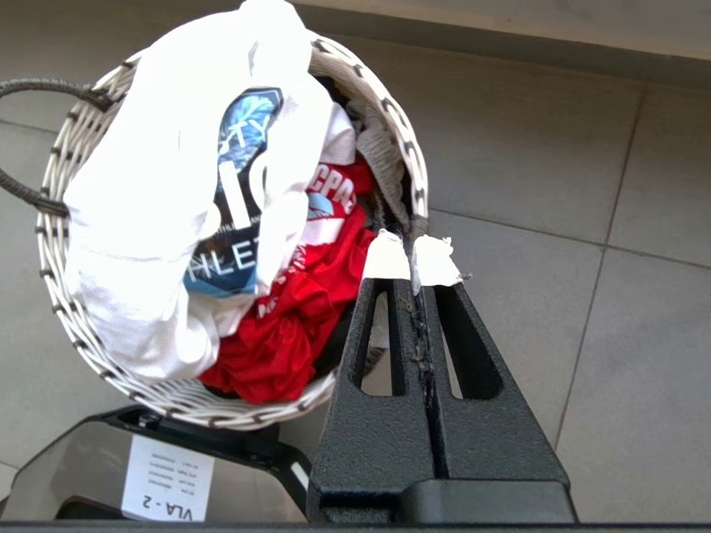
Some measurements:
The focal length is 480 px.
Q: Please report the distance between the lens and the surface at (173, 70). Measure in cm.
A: 32.2 cm
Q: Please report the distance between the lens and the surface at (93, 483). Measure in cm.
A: 54.6 cm
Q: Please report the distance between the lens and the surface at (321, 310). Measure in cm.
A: 38.4 cm
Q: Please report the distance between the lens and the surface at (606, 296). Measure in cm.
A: 64.8 cm
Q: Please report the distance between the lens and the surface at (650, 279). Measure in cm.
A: 63.5 cm
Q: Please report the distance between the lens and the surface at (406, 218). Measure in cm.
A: 40.7 cm
